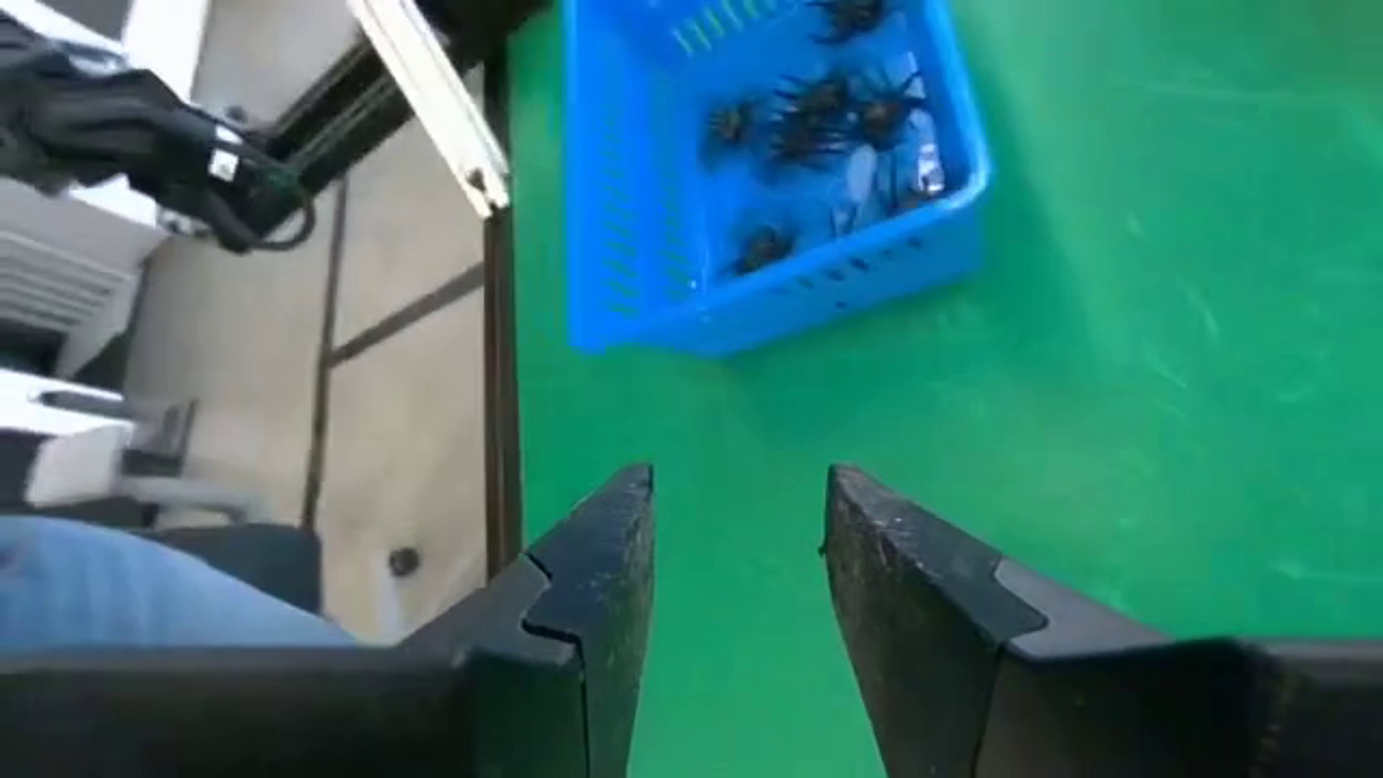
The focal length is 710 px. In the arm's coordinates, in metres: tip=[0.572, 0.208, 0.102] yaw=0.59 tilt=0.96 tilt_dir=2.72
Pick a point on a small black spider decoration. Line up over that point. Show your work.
Small black spider decoration: at (891, 104)
Going straight down, the gripper lands at: (954, 577)
Offset right in the picture ≈ 0.006 m, ignoring height (the point only appears left of the landing spot because of the viewpoint)
Offset up in the picture ≈ 0.140 m
Picture right, in the arm's axes = (cos(yaw), sin(yaw)) = (cos(0.59), sin(0.59)) = (0.831, 0.556)
Picture up, in the arm's axes = (-sin(yaw), cos(yaw)) = (-0.556, 0.831)
Move = offset right × picture right + offset up × picture up = 0.006 × (0.831, 0.556) + 0.140 × (-0.556, 0.831) = (-0.073, 0.120) m
New position = tip + move = (0.572, 0.208) + (-0.073, 0.120) = (0.499, 0.328) m
Distance to move = √((-0.073)² + 0.120²) = 0.140 m
Lined up before the move (within 0.02 m)? 0.140 ≥ 0.02, so no
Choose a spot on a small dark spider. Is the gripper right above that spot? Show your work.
Small dark spider: at (770, 240)
Going straight down, the gripper lands at: (954, 577)
Offset right in the picture ≈ -0.040 m
Offset up in the picture ≈ 0.110 m
Picture right, in the arm's axes = (cos(yaw), sin(yaw)) = (cos(0.59), sin(0.59)) = (0.831, 0.556)
Picture up, in the arm's axes = (-sin(yaw), cos(yaw)) = (-0.556, 0.831)
Move = offset right × picture right + offset up × picture up = -0.040 × (0.831, 0.556) + 0.110 × (-0.556, 0.831) = (-0.094, 0.069) m
New position = tip + move = (0.572, 0.208) + (-0.094, 0.069) = (0.478, 0.277) m
Distance to move = √((-0.094)² + 0.069²) = 0.117 m
Lined up (within 0.02 m)? 0.117 ≥ 0.02, so no
